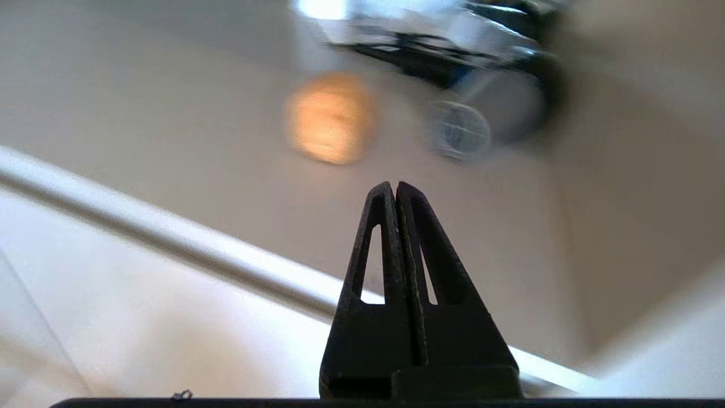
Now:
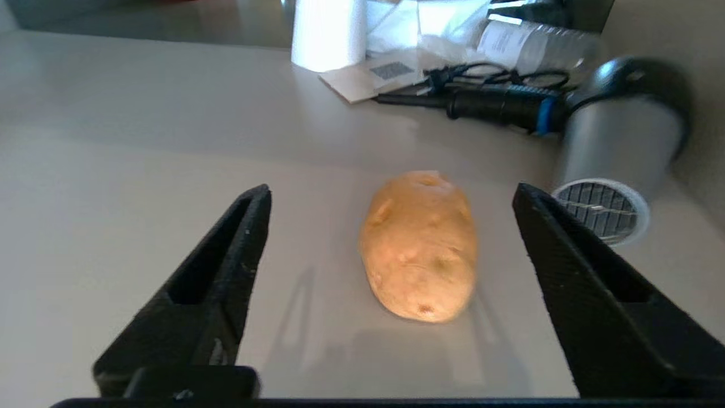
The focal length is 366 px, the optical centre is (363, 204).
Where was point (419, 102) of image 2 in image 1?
[385, 57]
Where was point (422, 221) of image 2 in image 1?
[335, 91]
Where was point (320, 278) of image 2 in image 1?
[268, 131]
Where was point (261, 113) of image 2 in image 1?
[260, 34]
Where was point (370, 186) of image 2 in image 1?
hidden
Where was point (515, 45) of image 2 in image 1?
[472, 34]
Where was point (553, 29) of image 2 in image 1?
[508, 31]
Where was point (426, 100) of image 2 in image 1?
[392, 57]
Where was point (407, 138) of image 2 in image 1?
[366, 77]
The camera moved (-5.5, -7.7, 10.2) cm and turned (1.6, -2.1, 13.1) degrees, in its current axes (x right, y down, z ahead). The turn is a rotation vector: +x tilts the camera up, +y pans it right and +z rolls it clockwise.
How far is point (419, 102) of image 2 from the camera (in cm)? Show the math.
In image 1: (385, 57)
Lens distortion: small
Without the rotation = (385, 57) rotated by (-1.6, 2.1, -13.1) degrees = (366, 66)
Disparity in x = 366 - 419 = -53 px
Pixels from centre = 366 - 363 = 3 px
Depth = (focal length * move right - pixels from centre * move ahead) / disparity = (366 * (-5.5) - 3 * 10.2) / (-53) = (-2013 - 30.6) / (-53) = -2043.6 / (-53) = 38.6 cm
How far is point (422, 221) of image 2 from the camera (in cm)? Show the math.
In image 1: (335, 91)
Lens distortion: small
Without the rotation = (335, 91) rotated by (-1.6, 2.1, -13.1) degrees = (325, 110)
Disparity in y = 110 - 221 = -111 px
Pixels from centre = 110 - 204 = -94 px
Depth = (focal length * move down - pixels from centre * move ahead) / disparity = (366 * (-7.7) - (-94) * 10.2) / (-111) = (-2818.2 - (-958.8)) / (-111) = -1859.4 / (-111) = 16.8 cm
